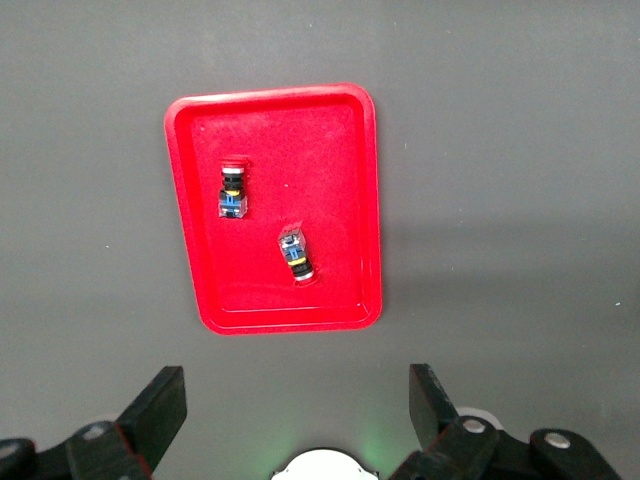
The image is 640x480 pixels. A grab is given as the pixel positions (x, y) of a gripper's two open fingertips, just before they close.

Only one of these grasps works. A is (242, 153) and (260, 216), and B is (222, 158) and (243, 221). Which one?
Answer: B

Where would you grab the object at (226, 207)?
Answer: [[216, 188], [253, 190]]

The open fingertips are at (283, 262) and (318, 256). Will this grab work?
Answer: Yes

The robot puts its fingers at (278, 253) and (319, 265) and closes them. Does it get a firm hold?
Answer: Yes

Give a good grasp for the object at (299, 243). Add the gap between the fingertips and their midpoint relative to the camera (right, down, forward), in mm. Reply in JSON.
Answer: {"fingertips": [[284, 263], [315, 251]], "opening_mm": 49, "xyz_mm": [-33, 18, 554]}

